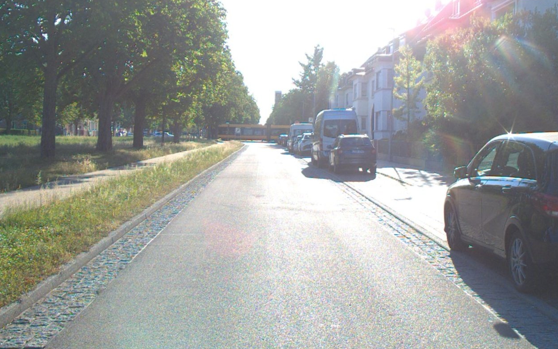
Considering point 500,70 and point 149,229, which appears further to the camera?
point 500,70

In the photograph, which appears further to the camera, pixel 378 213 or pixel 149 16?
pixel 149 16

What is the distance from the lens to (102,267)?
8.35 m

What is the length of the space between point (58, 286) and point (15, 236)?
2110mm

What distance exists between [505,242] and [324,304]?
2479mm

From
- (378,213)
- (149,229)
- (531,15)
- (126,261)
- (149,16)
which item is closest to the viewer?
(126,261)

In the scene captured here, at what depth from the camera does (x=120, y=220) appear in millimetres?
11761

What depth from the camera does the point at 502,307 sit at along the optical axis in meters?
6.82

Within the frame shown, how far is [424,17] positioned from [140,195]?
51219 millimetres

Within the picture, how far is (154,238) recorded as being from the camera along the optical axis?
34.7 feet

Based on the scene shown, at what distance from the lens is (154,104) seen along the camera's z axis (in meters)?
47.3

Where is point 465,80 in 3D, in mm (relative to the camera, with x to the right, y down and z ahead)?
(5958, -2857, 22926)

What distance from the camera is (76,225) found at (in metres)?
10.9

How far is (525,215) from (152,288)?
373 centimetres

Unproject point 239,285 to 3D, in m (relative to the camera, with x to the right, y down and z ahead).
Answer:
(-0.41, 1.07, 7.37)

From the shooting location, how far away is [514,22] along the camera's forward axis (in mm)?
23595

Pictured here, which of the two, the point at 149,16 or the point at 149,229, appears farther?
the point at 149,16

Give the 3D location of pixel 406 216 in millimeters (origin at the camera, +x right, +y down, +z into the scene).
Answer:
(2504, 786, 14144)

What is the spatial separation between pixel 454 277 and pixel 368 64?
5117 centimetres

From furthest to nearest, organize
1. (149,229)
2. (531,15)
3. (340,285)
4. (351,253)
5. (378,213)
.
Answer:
(531,15)
(378,213)
(149,229)
(351,253)
(340,285)

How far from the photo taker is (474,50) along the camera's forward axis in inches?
922

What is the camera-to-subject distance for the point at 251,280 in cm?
761

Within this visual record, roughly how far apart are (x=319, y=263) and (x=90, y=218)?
4.63 meters
